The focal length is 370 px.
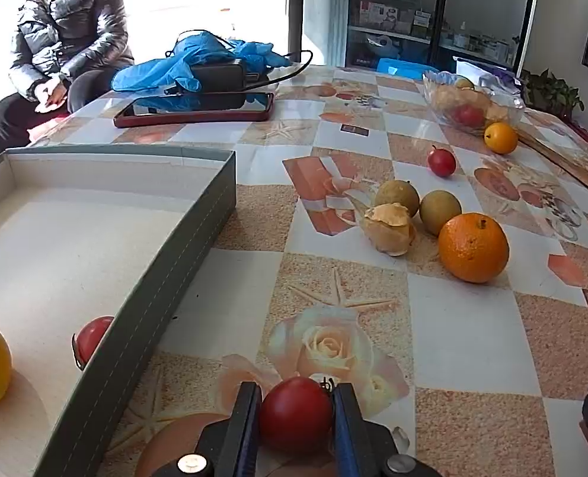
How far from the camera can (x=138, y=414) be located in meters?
0.11

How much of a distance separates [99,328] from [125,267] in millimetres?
58

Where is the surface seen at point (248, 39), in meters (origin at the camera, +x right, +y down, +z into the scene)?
(-0.168, -0.757, 1.221)

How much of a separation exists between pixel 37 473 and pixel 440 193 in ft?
0.73

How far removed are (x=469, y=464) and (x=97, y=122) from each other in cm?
42.8

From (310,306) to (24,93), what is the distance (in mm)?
1424

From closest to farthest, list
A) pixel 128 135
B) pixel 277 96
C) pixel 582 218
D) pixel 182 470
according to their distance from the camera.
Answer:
1. pixel 182 470
2. pixel 582 218
3. pixel 128 135
4. pixel 277 96

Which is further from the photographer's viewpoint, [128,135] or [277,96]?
[277,96]

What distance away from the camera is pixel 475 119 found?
1.136ft

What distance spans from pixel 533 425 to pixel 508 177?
0.24 metres

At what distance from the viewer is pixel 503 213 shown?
23.3 cm

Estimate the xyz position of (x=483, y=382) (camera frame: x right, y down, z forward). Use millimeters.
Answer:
(80, 57, 128)

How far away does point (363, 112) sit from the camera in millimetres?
373

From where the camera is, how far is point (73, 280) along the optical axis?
160 millimetres

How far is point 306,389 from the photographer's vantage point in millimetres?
102

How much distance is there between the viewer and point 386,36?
5.310ft

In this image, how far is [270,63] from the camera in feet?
1.47

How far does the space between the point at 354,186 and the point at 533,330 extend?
144mm

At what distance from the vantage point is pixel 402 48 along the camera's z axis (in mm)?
1635

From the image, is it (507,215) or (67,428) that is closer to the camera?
(67,428)

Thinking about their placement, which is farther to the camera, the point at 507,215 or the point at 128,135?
the point at 128,135

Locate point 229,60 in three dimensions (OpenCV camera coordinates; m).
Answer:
(-0.077, -0.223, 0.409)

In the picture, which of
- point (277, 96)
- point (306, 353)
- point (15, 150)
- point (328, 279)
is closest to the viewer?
point (306, 353)
